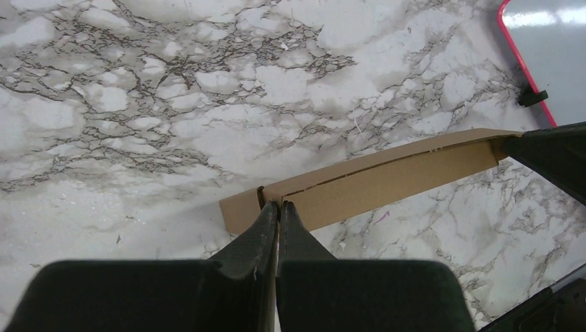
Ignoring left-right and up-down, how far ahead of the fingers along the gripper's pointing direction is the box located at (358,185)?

1.2 inches

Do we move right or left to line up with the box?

Right

